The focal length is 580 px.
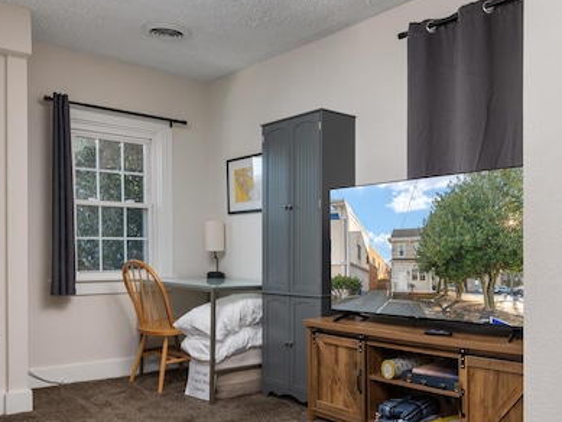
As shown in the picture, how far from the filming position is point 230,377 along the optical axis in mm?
3900

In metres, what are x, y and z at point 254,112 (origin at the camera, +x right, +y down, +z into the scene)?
(-0.21, -0.81, 4.88)

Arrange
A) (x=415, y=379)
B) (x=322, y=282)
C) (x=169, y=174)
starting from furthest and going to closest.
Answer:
(x=169, y=174), (x=322, y=282), (x=415, y=379)

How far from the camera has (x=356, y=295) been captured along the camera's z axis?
3.29 meters

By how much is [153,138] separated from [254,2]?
70.1 inches

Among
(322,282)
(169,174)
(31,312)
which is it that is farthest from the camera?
(169,174)

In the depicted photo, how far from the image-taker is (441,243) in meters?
2.85

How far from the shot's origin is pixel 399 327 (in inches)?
120

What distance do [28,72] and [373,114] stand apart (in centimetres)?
259

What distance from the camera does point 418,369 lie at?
2.85 m

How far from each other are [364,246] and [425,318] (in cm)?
56

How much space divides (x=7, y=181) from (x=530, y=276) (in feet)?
10.5

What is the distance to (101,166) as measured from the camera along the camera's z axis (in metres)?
4.84

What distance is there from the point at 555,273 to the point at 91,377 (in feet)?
12.1

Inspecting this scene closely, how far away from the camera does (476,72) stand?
3.14 metres

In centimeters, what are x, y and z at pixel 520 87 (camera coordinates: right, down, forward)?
(122, -62, 296)

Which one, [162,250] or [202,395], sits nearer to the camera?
[202,395]

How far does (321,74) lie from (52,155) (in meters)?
2.06

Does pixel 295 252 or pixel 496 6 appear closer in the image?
pixel 496 6

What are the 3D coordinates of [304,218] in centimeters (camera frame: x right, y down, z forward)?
(15, 6, 375)

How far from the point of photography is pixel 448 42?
333cm

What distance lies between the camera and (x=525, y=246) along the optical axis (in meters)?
2.00

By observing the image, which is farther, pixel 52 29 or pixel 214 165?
pixel 214 165
